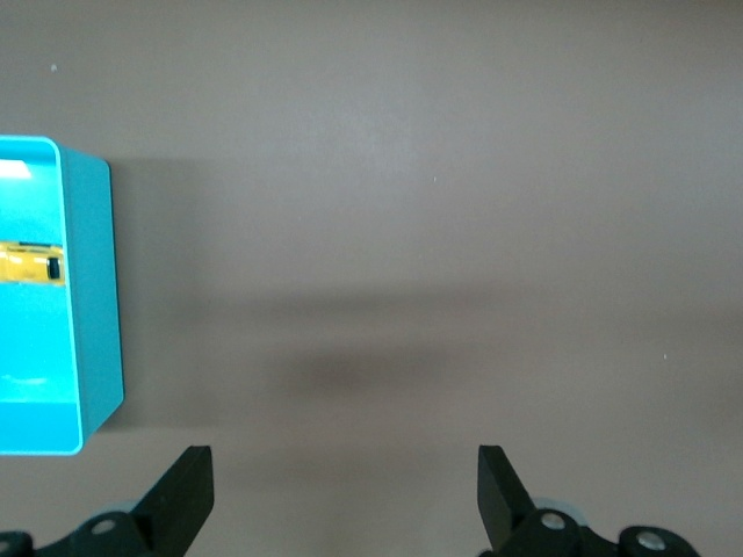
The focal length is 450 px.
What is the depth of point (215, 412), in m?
0.561
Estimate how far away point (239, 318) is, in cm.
53.9
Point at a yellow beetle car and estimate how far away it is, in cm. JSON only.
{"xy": [27, 261], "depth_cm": 47.5}
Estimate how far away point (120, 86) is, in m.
0.486
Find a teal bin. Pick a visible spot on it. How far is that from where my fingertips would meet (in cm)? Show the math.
Where the fingertips would meet: at (346, 453), depth ≈ 16.4 cm
Teal bin: at (60, 345), depth ≈ 53.4 cm
Ahead = object depth - fingertip depth = 53.4 - 16.4 = 37.0 cm
Right of the fingertips ≈ -36.6 cm
Down from the fingertips ≈ 1.2 cm
Distance = √(ahead² + right² + down²) = √(37.0² + (-36.6)² + 1.2²) = 52.1 cm
